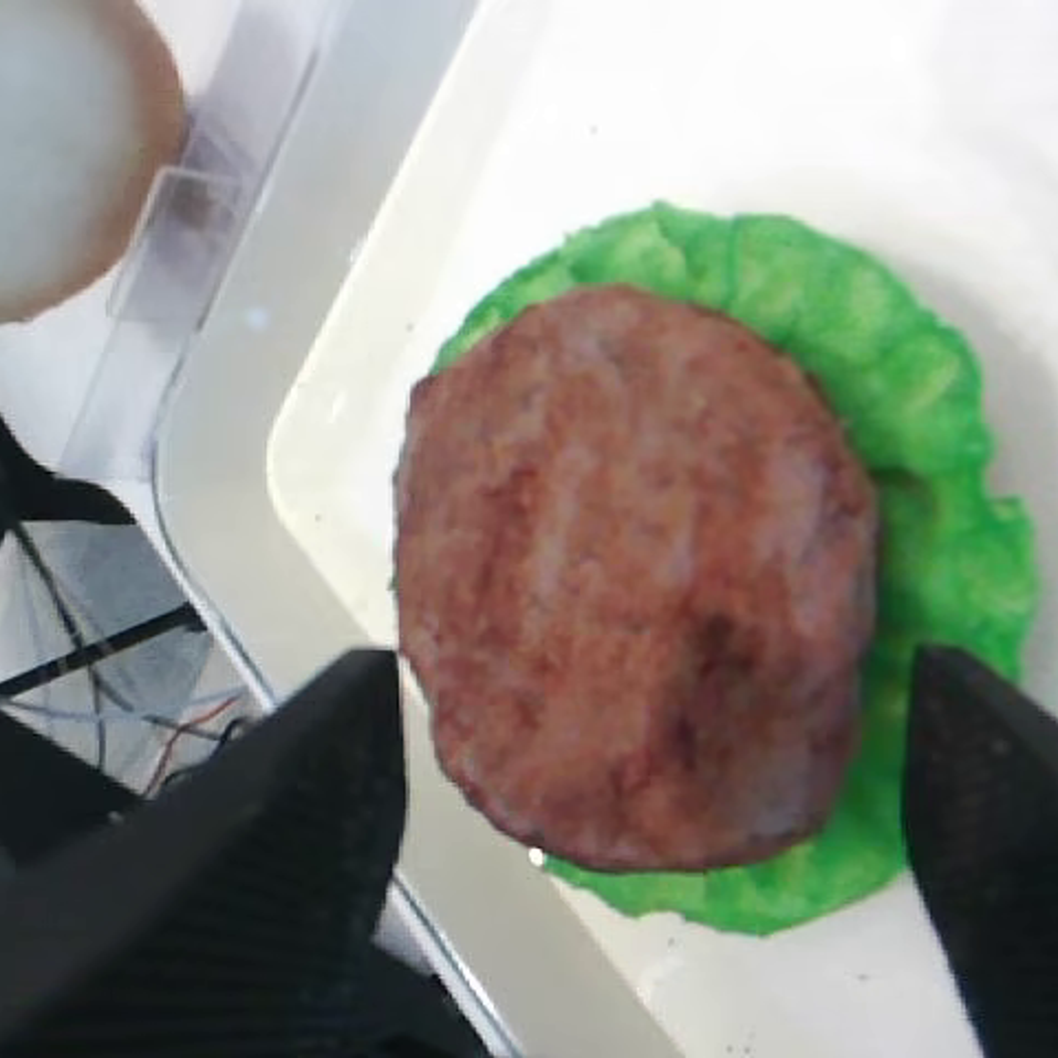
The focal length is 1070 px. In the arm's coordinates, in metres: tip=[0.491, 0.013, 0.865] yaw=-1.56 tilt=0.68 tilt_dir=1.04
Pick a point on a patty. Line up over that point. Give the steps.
Patty: pixel (638, 534)
Going straight down, the gripper lands at: (744, 682)
Error right in the image ~ -0.014 m
Error up in the image ~ 0.019 m
Image right, in the arm's axes = (cos(yaw), sin(yaw)) = (cos(-1.56), sin(-1.56)) = (0.011, -1.000)
Image up, in the arm's axes = (-sin(yaw), cos(yaw)) = (1.000, 0.011)
Move = error right * image right + error up * image up = -0.014 * (0.011, -1.000) + 0.019 * (1.000, 0.011) = (0.019, 0.014) m
Target = tip + move = (0.491, 0.013) + (0.019, 0.014) = (0.510, 0.027) m
Length of the move = sqrt(0.019**2 + 0.014**2) = 0.024 m
Lined up before the move (within 0.02 m)? 0.024 >= 0.02, so no
